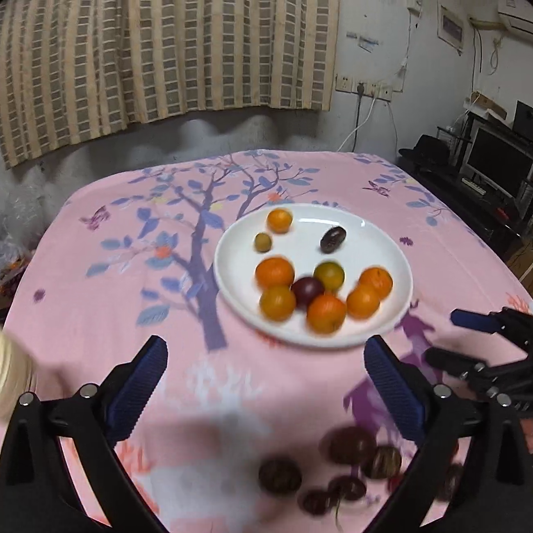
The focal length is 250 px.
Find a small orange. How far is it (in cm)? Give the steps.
Position in the image: (279, 219)
Edges: (275, 233), (282, 208)
Size in pixels = √((282 - 275)² + (233 - 208)²) = 26 px
Physical size ≈ 3.9 cm
Depth = focal length · physical size / size in pixels = 250 · 3.9 / 26 = 37.5 cm
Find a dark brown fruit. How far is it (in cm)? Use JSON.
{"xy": [333, 240], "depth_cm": 33.7}
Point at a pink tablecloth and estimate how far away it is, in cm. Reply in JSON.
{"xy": [105, 287], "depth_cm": 29.3}
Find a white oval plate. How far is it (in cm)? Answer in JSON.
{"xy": [390, 261], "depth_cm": 32.6}
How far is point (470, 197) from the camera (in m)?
0.786
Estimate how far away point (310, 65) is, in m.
0.712
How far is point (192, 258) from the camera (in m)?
0.339
